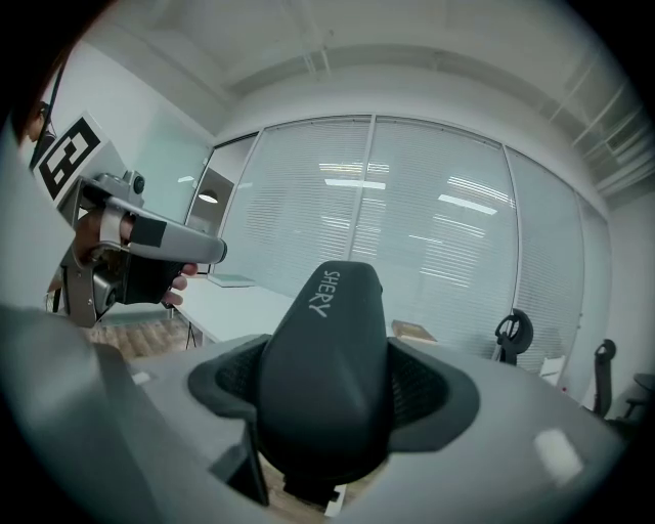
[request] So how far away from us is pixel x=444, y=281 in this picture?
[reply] 747mm
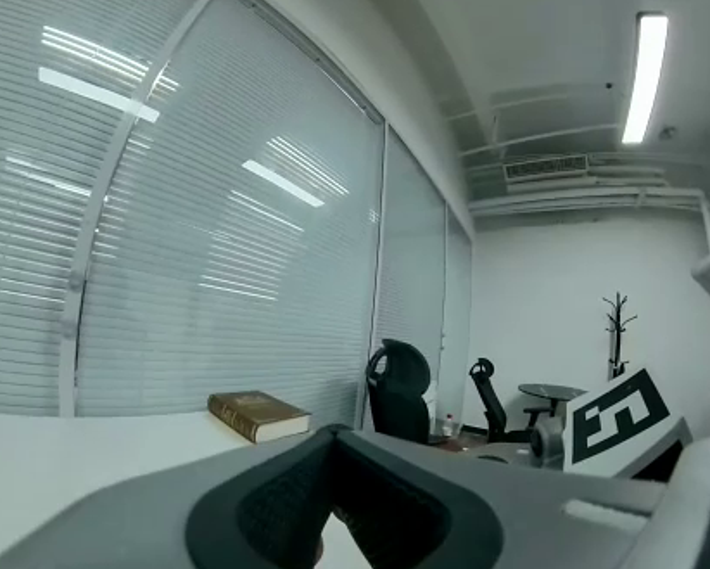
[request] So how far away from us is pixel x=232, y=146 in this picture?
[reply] 698mm
